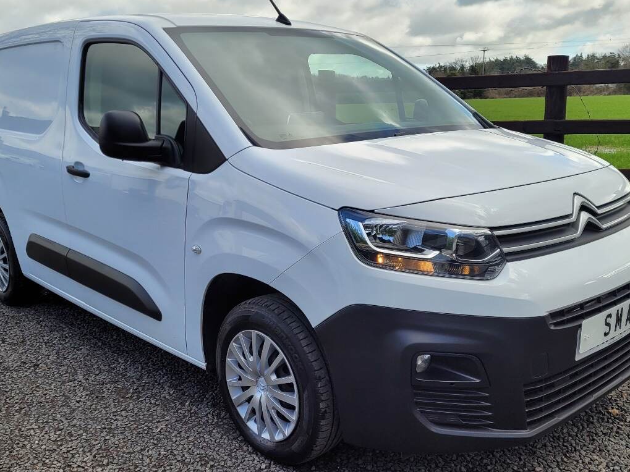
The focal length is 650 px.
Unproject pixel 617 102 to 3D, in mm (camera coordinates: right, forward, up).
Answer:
(15812, 34730, 6971)

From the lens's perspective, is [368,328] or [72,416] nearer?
[368,328]

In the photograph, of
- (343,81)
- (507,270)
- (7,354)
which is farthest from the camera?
(7,354)

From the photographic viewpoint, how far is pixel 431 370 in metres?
2.12

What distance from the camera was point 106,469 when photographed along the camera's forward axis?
2.61 meters

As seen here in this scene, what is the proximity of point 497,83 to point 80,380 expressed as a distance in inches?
162

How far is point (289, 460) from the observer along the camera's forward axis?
253 centimetres

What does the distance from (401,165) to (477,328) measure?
0.68 m

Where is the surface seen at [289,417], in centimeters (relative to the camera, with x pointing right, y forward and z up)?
(-10, 248, -69)

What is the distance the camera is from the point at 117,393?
3302 millimetres

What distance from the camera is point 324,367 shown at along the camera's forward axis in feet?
7.57

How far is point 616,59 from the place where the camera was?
21.5 metres

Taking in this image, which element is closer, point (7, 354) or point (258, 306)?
point (258, 306)

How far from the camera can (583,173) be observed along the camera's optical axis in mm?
2646

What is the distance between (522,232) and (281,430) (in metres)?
1.18

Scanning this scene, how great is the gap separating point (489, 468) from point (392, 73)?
2.03 m

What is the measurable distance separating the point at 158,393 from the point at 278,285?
4.28 ft

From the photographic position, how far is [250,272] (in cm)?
246

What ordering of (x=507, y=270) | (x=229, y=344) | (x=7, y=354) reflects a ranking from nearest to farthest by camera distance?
(x=507, y=270) < (x=229, y=344) < (x=7, y=354)

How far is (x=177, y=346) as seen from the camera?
2980mm

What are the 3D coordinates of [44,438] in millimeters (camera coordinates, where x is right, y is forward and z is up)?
(-1202, 2862, -900)

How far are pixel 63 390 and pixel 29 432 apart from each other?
451mm

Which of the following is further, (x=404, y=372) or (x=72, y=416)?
(x=72, y=416)
